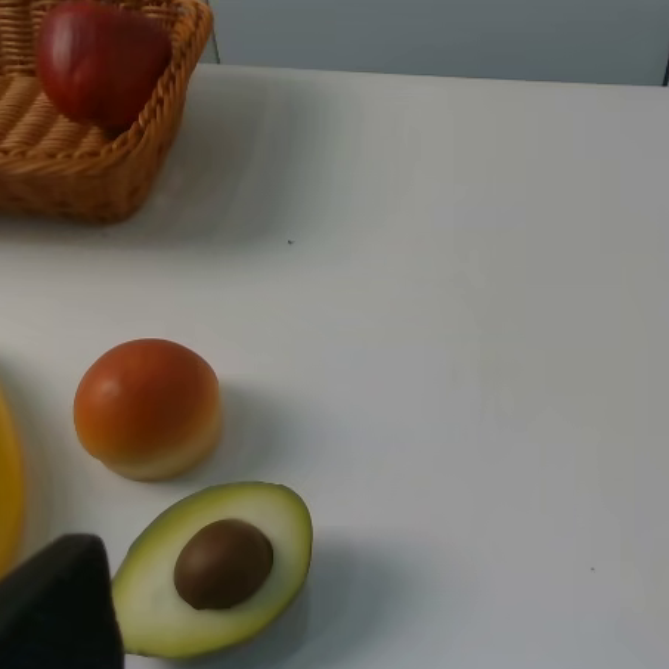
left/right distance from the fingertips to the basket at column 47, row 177 19.6 centimetres to the left, approximately.
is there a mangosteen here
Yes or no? no
